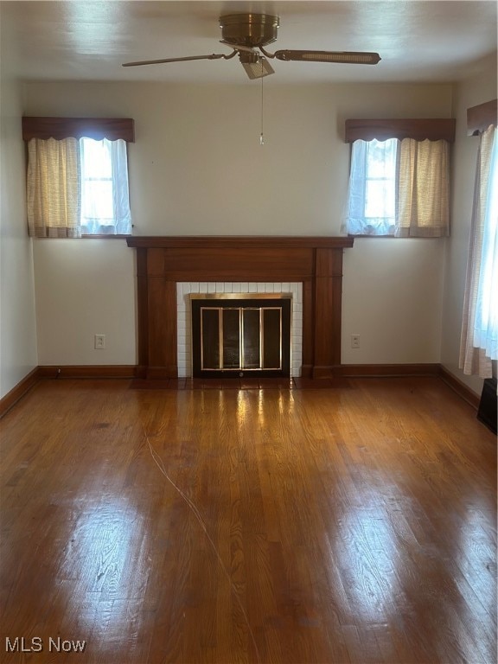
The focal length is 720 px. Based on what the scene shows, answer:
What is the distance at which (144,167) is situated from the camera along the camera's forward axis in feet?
19.2

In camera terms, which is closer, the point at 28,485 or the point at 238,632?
the point at 238,632

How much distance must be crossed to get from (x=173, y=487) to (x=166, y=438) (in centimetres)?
79

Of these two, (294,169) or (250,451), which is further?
(294,169)

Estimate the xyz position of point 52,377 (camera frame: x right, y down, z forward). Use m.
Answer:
(-1.65, 0.38, 6.07)

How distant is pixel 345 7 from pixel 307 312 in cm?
288

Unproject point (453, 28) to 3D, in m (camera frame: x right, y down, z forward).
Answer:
(1.13, -1.68, 4.00)

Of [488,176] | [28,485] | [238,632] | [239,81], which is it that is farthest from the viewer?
[239,81]

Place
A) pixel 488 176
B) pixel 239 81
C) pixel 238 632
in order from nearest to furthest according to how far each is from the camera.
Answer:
pixel 238 632, pixel 488 176, pixel 239 81

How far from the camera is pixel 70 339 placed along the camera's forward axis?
19.9ft

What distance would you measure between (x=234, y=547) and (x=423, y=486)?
1.21 metres

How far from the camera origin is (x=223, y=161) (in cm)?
588

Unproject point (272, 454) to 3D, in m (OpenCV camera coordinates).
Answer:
(0.14, 0.73, 4.33)

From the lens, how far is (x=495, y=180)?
15.4ft

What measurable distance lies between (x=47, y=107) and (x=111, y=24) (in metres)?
2.02

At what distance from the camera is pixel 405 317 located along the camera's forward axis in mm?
6137

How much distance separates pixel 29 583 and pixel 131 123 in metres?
3.87

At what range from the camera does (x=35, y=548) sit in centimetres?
318

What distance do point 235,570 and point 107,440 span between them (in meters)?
1.81

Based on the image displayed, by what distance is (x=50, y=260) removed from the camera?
5953 millimetres

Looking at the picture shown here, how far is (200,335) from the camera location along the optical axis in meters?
6.00

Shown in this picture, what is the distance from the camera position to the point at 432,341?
20.2 ft

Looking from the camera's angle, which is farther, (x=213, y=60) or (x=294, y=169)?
(x=294, y=169)
